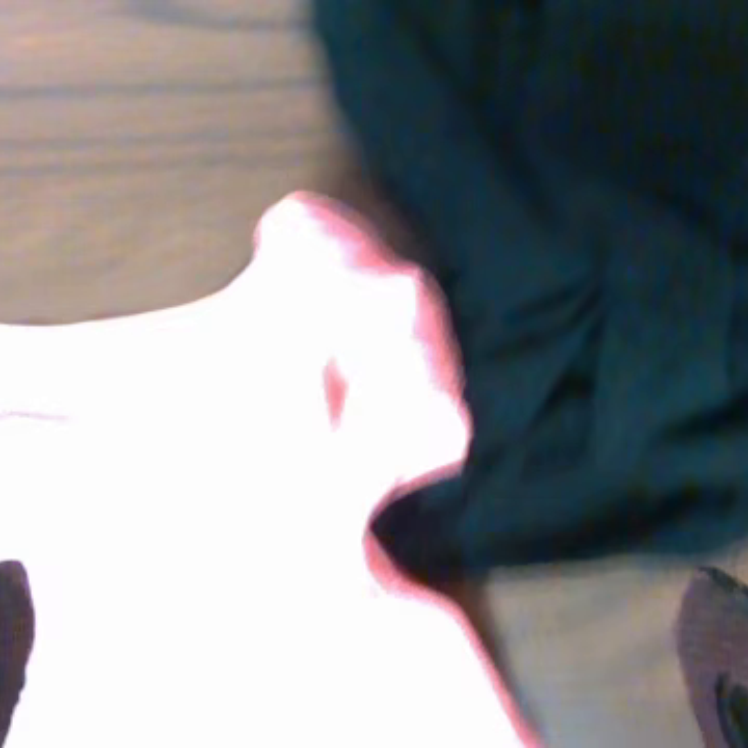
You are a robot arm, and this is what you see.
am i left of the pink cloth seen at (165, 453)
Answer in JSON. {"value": false}
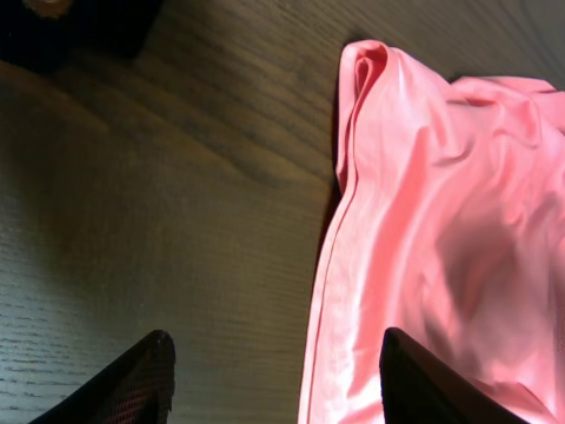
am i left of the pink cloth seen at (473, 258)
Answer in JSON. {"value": true}
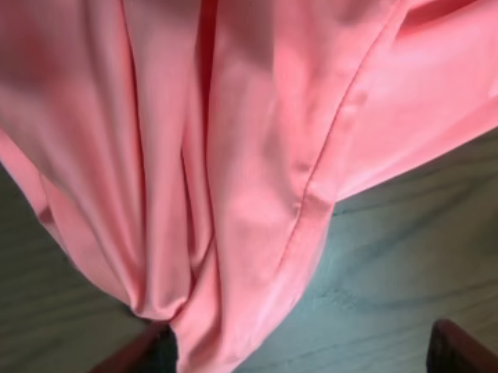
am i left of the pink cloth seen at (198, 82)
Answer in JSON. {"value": false}
